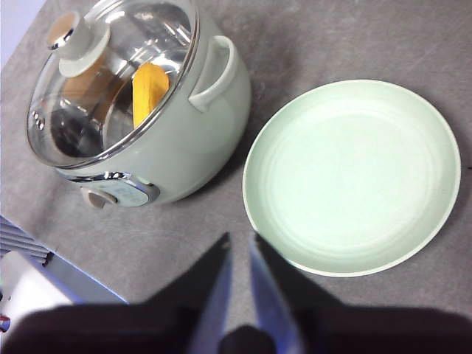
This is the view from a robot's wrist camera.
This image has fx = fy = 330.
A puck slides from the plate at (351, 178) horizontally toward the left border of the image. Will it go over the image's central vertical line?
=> yes
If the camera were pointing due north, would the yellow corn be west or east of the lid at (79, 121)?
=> east
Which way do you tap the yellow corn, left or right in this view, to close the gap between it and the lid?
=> left
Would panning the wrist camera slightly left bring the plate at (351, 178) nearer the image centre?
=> no
